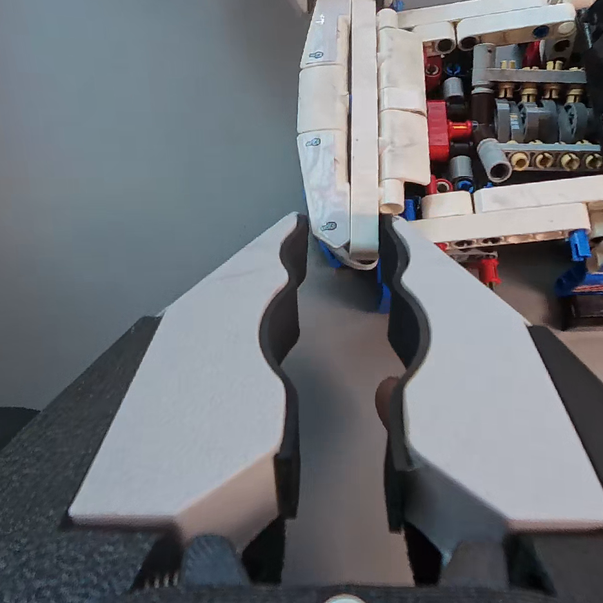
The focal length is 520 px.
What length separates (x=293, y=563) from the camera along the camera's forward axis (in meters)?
0.160

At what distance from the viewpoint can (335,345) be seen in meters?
0.178

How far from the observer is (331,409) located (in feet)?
0.564

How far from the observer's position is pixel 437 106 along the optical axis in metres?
0.173

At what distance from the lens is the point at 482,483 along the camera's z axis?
0.067m

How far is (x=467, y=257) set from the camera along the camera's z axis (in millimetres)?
166

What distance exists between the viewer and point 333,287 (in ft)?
0.602

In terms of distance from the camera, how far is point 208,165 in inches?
7.89

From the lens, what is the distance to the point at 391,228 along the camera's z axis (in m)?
0.124
